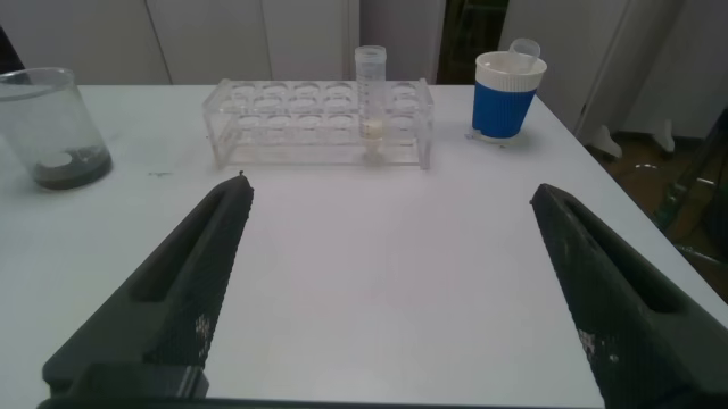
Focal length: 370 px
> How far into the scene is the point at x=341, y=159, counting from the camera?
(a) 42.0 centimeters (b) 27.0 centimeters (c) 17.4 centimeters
(a)
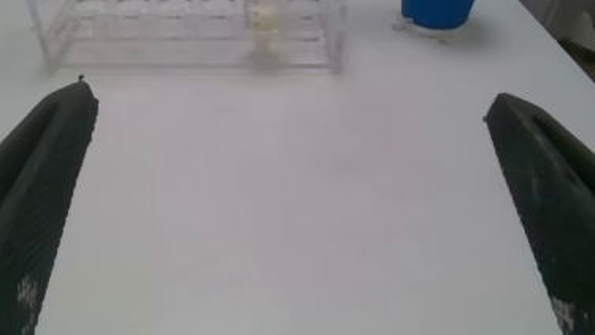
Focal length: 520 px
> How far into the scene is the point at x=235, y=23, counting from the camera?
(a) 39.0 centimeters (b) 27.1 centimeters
(a)
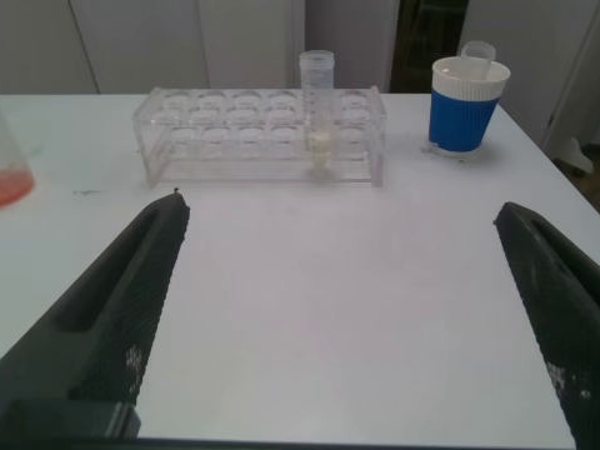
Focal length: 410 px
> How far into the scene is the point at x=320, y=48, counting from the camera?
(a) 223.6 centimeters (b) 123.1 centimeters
(b)
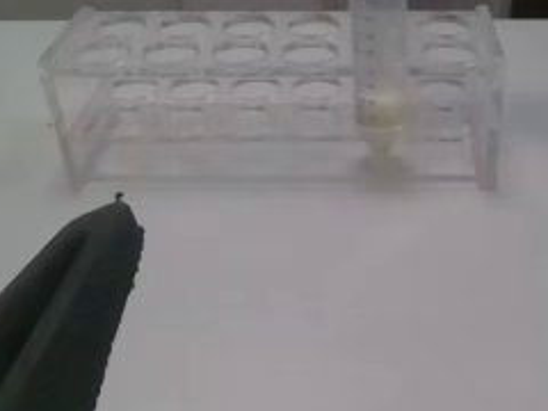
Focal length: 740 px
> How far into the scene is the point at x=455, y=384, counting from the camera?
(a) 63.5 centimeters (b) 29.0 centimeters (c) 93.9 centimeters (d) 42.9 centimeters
(b)
